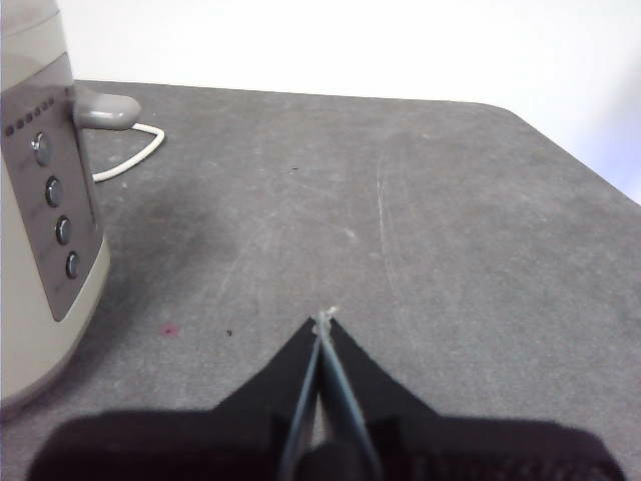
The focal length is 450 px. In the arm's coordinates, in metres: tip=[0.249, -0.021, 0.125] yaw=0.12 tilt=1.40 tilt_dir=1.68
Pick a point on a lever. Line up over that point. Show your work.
Lever: at (105, 111)
Going straight down, the gripper lands: below the image
Gap right in the image ~ -0.113 m
Gap up in the image ~ 0.123 m
Image right, in the arm's axes = (cos(yaw), sin(yaw)) = (cos(0.12), sin(0.12)) = (0.993, 0.120)
Image up, in the arm's axes = (-sin(yaw), cos(yaw)) = (-0.120, 0.993)
Move = gap right * image right + gap up * image up = -0.113 * (0.993, 0.120) + 0.123 * (-0.120, 0.993) = (-0.127, 0.109) m
New position = tip + move = (0.249, -0.021) + (-0.127, 0.109) = (0.122, 0.088) m
Distance to move = sqrt((-0.127)**2 + 0.109**2) = 0.167 m
Lined up to begin with (within 0.02 m)? 0.167 >= 0.02, so no
